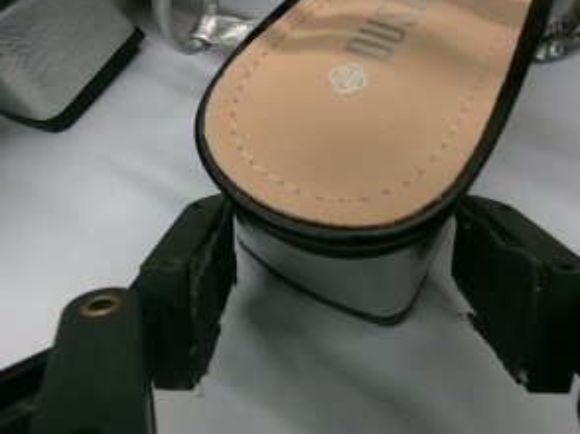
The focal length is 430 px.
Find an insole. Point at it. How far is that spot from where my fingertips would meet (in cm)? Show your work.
Where the fingertips would meet: pixel (340, 230), depth ≈ 11.2 cm
Insole: pixel (352, 99), depth ≈ 8.3 cm
Ahead = object depth - fingertip depth = 8.3 - 11.2 = -2.9 cm
Right of the fingertips ≈ 0.0 cm
Down from the fingertips ≈ -2.7 cm
Distance = √(ahead² + right² + down²) = √((-2.9)² + 0.0² + (-2.7)²) = 4.0 cm
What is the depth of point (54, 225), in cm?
12.5
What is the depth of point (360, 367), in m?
0.103
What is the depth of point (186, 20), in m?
0.165
